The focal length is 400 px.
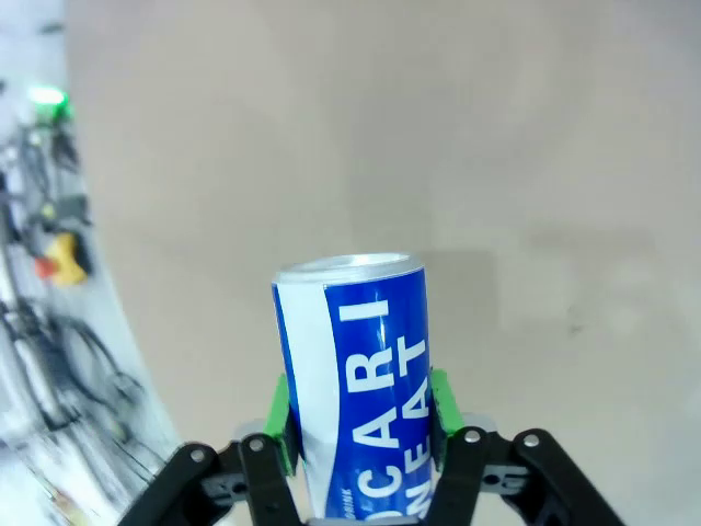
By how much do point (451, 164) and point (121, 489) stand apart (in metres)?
1.005

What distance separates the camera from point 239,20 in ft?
0.860

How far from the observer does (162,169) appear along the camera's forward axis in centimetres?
32.0

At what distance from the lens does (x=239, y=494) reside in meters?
0.096

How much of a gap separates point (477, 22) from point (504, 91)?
0.048 m

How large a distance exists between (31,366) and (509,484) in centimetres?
96.5

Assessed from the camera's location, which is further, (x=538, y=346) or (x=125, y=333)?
(x=125, y=333)

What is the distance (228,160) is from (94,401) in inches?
28.80

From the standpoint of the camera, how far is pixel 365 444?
0.348 feet

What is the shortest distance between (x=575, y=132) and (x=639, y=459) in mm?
227

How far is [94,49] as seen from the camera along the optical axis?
1.118 ft

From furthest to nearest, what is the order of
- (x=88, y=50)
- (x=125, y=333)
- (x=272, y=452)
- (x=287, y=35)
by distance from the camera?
(x=125, y=333) → (x=88, y=50) → (x=287, y=35) → (x=272, y=452)

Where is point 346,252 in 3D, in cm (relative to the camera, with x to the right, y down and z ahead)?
(-0.3, -1.3, 26.5)

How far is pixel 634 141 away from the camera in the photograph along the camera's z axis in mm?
180

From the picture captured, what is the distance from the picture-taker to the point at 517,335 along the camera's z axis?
231mm

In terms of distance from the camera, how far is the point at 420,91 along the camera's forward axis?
0.224 meters

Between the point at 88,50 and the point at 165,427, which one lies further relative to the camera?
the point at 165,427

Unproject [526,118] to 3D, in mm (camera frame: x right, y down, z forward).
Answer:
(102, -89, 203)

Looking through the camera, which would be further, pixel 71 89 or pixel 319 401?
pixel 71 89

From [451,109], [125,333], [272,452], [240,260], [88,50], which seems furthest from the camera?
[125,333]

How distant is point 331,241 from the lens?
268mm

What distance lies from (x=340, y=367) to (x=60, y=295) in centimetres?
85.4

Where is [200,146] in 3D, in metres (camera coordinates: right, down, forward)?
(-0.123, -0.103, 0.298)
